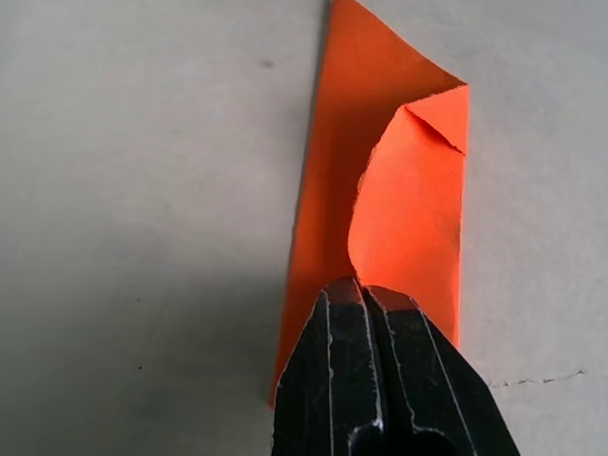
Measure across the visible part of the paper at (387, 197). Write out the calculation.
True size ≈ 4.5 cm
Opposite edges: (301, 186), (460, 208)
Size in the image = √((460 − 301)² + (208 − 186)²) = 161 px
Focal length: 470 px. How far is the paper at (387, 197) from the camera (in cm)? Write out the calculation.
Depth = focal length × true size / size in the image = 470 × 4.5 / 161 = 13.1 cm
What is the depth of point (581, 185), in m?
0.155
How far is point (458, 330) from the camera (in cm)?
11.4
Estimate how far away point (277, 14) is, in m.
0.151
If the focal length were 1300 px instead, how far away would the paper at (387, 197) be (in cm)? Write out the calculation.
Depth = focal length × true size / size in the image = 1300 × 4.5 / 161 = 36.3 cm
